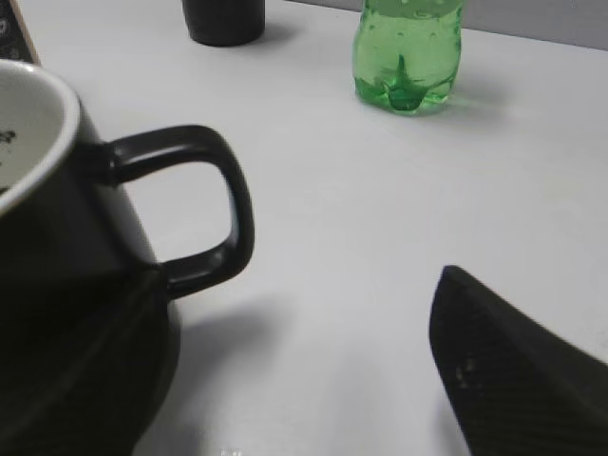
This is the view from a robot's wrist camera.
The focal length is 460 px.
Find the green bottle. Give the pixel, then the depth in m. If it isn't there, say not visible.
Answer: (408, 57), 0.250 m
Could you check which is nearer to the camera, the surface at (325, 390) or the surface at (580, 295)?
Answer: The surface at (325, 390)
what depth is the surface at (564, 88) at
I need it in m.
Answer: Around 0.288 m
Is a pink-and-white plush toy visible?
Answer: No
